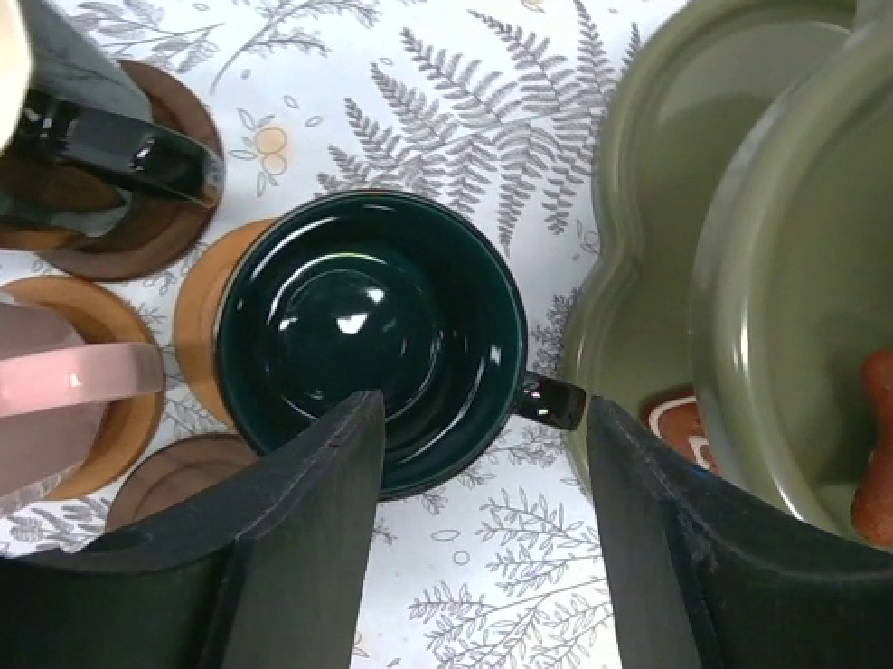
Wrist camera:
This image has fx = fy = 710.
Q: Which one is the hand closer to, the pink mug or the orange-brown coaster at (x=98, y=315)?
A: the pink mug
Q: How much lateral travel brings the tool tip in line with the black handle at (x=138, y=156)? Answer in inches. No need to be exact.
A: left by 4 inches
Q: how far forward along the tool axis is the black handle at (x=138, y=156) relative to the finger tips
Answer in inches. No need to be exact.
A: 3 inches
